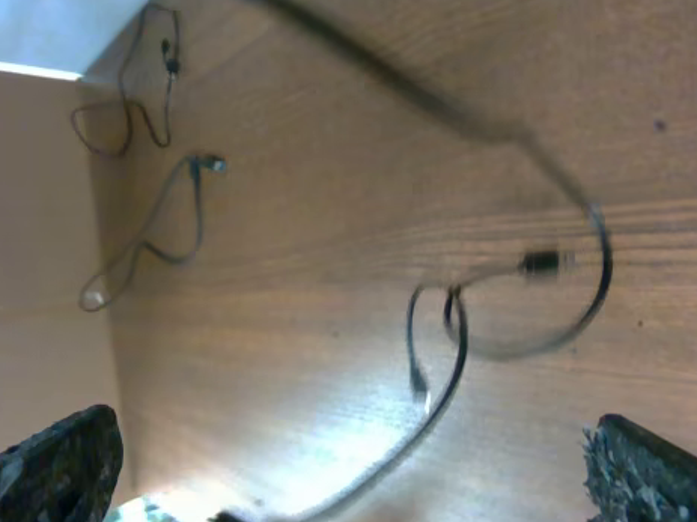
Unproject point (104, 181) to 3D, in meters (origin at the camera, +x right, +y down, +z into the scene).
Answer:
(-0.442, -0.145, 0.894)

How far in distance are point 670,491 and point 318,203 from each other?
0.43 m

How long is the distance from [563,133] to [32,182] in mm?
918

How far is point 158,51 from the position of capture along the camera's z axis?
693 millimetres

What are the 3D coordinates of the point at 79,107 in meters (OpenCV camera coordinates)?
(-0.518, -0.296, 0.943)

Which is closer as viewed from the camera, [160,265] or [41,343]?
[160,265]

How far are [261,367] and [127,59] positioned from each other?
1.791 feet

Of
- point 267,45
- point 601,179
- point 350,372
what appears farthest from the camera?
point 267,45

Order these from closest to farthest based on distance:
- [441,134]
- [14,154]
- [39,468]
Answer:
1. [39,468]
2. [441,134]
3. [14,154]

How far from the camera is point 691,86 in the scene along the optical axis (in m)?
0.25

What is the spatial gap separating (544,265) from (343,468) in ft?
0.98

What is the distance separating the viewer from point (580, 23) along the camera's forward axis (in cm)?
29.2

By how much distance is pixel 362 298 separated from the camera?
0.45 metres

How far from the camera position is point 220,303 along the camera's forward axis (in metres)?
0.64

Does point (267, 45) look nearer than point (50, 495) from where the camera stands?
No

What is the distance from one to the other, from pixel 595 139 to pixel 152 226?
65.4cm

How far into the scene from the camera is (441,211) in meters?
0.38

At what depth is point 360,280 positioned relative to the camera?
449 millimetres

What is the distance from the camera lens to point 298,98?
0.49m

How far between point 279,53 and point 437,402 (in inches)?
14.75

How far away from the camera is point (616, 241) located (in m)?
0.29

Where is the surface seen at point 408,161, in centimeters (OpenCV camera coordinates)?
(4.9, -8.1, 39.6)

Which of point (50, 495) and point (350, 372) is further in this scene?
point (350, 372)
